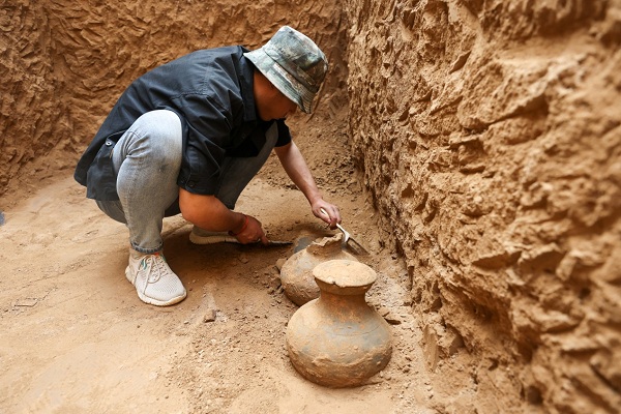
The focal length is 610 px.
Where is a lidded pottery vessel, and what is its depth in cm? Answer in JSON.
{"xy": [339, 328], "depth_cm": 152.8}
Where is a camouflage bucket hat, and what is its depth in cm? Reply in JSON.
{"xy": [292, 65], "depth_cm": 173.9}
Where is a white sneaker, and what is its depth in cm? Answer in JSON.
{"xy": [154, 279], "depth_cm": 185.5}
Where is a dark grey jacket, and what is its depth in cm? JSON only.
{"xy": [199, 113], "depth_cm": 169.8}
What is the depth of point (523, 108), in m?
1.208
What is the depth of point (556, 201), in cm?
113.1
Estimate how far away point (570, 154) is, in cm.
111.2
